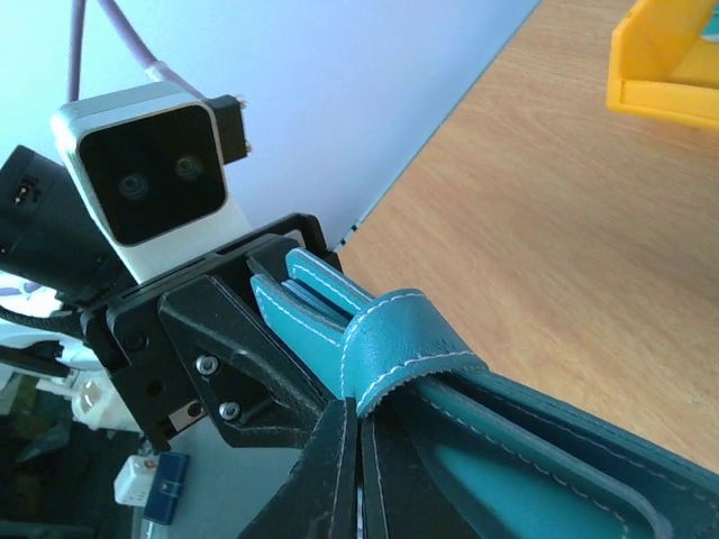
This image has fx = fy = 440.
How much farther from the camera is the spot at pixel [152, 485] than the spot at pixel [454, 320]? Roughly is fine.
Approx. 0.27 m.
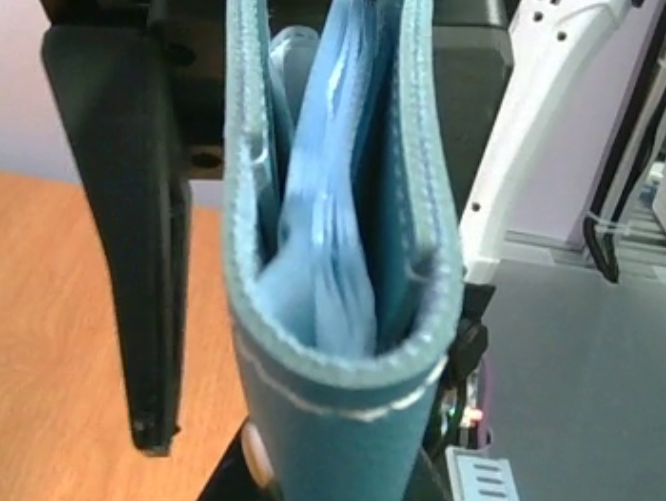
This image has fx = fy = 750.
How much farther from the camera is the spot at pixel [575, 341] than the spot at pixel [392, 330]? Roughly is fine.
Approx. 0.63 m.
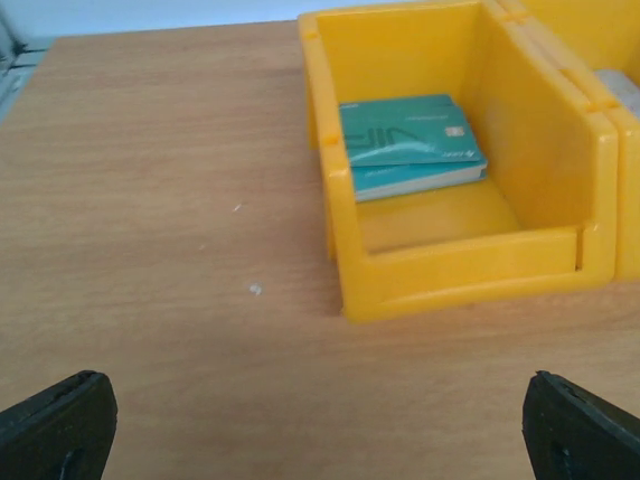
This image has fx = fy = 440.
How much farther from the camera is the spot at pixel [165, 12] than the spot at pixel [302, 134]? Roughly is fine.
Approx. 0.13 m.
